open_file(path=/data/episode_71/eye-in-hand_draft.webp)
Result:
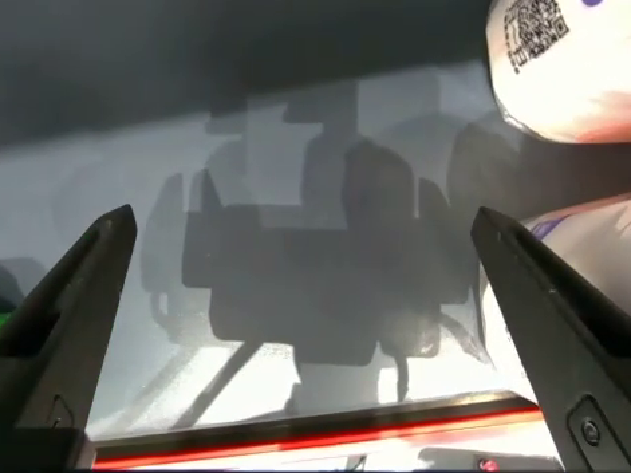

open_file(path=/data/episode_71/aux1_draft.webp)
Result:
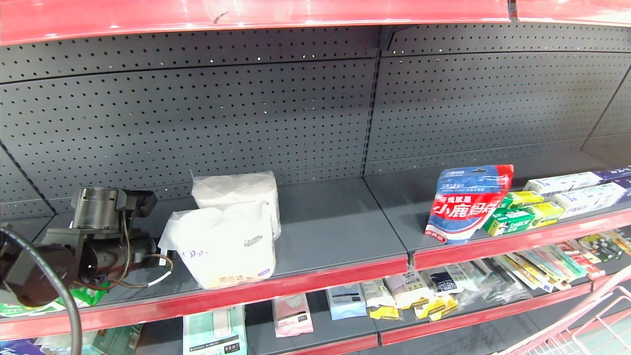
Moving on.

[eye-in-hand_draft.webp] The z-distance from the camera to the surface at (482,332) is 18.3cm.
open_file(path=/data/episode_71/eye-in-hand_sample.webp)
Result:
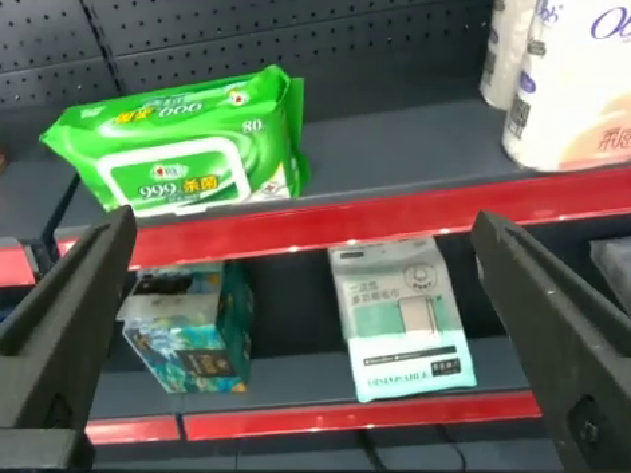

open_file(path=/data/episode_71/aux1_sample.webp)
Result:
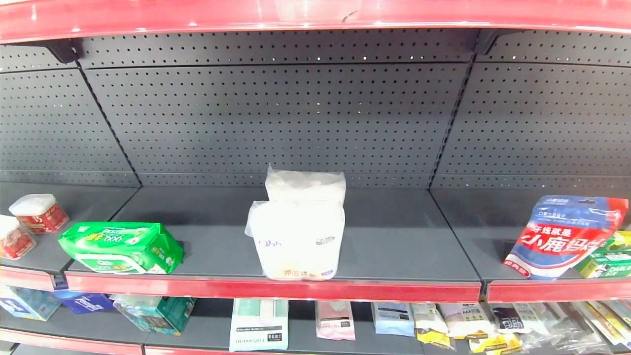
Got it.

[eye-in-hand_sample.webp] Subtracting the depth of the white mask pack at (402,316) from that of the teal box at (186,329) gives -12.0cm.
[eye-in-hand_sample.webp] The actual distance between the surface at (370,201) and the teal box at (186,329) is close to 30.9cm.
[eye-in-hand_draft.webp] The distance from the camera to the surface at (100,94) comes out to 19.3cm.
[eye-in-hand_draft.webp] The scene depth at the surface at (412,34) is 19.4cm.
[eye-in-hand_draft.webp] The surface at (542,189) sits 18.8cm from the camera.
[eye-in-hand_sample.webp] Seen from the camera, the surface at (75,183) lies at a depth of 45.7cm.
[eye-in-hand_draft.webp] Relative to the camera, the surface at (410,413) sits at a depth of 18.1cm.
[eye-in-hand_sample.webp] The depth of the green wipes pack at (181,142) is 33.4cm.
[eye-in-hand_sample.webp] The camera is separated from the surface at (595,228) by 84.5cm.
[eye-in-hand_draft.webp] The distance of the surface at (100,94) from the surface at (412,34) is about 14.0cm.
